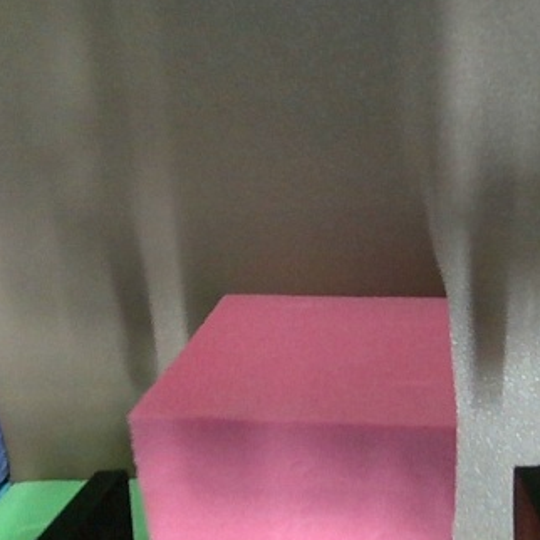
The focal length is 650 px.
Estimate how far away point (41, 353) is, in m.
0.184
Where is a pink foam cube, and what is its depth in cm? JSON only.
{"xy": [304, 456], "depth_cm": 11.6}
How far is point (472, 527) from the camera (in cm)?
19.0
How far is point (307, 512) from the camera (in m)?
0.119
